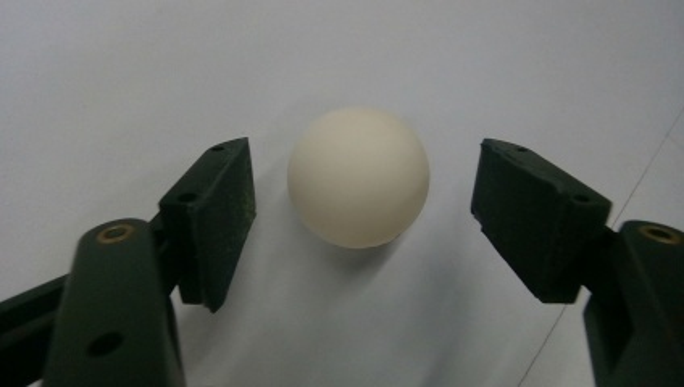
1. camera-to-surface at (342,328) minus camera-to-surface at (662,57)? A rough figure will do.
-69 millimetres
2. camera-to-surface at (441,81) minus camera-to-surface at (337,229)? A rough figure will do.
52 millimetres
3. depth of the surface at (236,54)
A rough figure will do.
127 millimetres
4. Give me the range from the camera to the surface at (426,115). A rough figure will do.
136 millimetres
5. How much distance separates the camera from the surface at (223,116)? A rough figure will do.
119 millimetres
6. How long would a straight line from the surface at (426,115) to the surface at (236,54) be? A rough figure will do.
75 millimetres
